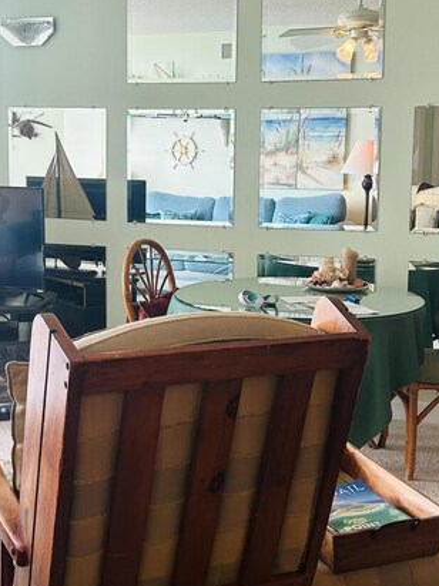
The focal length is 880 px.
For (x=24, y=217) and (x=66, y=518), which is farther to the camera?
(x=24, y=217)

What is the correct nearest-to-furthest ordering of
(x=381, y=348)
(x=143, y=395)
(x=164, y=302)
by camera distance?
(x=143, y=395) → (x=381, y=348) → (x=164, y=302)

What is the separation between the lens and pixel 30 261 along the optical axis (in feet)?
15.0

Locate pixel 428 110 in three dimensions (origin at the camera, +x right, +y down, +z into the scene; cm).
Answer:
(105, -92, 441)

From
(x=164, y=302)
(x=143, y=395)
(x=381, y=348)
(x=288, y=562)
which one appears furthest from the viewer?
(x=164, y=302)

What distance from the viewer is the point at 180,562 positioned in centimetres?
174

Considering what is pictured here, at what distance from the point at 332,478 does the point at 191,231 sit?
10.3 feet

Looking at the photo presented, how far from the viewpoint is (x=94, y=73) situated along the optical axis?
16.2 feet

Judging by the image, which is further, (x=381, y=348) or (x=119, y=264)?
(x=119, y=264)

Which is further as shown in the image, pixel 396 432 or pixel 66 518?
pixel 396 432

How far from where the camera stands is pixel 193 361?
1522 mm

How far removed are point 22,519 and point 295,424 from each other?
1.88 feet

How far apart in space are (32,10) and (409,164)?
7.63 ft

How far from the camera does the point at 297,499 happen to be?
71.4 inches

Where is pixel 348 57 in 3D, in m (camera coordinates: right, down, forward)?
(0.66, -1.20, 4.46)

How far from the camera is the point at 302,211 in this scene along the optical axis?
4.68 meters

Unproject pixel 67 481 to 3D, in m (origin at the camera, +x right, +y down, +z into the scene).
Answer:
(-0.26, 0.32, 1.53)

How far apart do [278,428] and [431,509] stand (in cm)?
78

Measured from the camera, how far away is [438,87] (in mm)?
4375

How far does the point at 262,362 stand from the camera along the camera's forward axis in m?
1.59

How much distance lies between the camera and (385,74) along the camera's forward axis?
4.43 m

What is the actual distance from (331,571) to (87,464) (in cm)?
87

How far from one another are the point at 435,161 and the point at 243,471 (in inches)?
121
